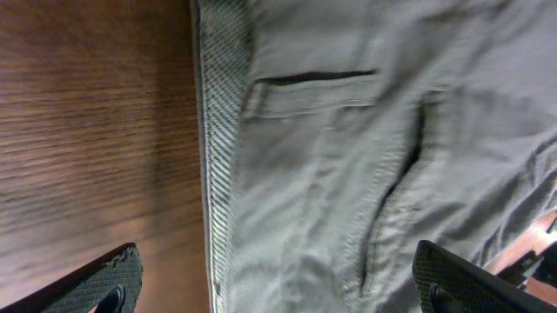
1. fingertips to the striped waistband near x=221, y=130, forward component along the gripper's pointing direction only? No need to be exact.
31 mm
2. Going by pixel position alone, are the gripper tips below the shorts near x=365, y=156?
yes
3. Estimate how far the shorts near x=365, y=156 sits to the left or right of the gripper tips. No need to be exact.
right 50 mm
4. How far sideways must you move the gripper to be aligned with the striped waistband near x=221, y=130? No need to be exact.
left 21 mm
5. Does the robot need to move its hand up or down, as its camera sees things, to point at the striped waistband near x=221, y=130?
up
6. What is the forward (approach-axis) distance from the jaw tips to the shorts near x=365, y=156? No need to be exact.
73 mm
